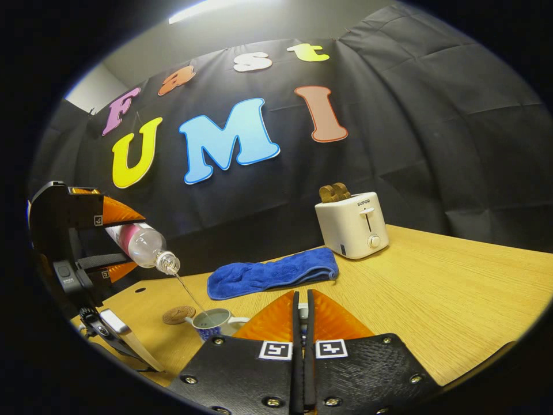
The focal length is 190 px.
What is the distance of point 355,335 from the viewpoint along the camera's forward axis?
0.067 m

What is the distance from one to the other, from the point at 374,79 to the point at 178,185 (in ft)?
3.272

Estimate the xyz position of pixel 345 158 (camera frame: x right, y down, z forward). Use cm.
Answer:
(27.1, -22.8, 68.3)

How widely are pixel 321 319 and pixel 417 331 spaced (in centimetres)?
15.3

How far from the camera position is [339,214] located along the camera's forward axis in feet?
1.376

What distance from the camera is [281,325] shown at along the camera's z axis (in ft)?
0.283

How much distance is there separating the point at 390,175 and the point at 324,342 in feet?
2.447

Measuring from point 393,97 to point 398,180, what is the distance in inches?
16.06

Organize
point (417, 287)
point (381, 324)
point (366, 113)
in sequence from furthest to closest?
point (366, 113), point (417, 287), point (381, 324)

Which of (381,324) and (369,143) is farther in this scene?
(369,143)

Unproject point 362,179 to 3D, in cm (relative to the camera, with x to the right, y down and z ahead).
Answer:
(34.1, -13.1, 68.1)

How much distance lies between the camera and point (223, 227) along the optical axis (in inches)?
26.11

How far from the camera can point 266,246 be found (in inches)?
26.18

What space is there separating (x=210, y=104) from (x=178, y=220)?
1.962ft

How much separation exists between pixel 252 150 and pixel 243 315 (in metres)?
0.608

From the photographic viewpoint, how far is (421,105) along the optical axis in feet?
1.342

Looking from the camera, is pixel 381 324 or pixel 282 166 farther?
pixel 282 166

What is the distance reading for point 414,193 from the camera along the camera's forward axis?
55.2cm

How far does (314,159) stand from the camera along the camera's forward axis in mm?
679

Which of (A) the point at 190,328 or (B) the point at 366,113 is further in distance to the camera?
(B) the point at 366,113

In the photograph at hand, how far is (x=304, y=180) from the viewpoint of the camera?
674mm

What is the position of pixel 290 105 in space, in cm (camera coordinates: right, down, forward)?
(4.3, -50.3, 69.0)

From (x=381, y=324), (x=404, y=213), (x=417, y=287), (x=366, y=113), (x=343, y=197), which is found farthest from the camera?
(x=366, y=113)
